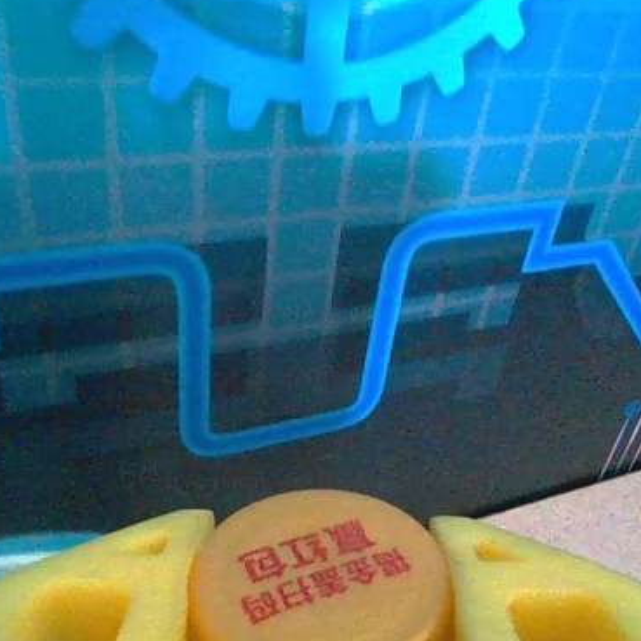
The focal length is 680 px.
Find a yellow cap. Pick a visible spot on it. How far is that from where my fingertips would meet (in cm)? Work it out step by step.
Where the fingertips would meet: pixel (320, 554), depth ≈ 9.3 cm
Yellow cap: pixel (320, 598), depth ≈ 6.9 cm
Forward = object depth − fingertip depth = 6.9 − 9.3 = -2.4 cm
Right of the fingertips ≈ 0.0 cm
Down from the fingertips ≈ -0.4 cm
Straight-line distance = √(forward² + right² + down²) = √((-2.4)² + 0.0² + (-0.4)²) = 2.4 cm
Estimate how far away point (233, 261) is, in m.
0.340
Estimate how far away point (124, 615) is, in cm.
7.0
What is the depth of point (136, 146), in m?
0.289
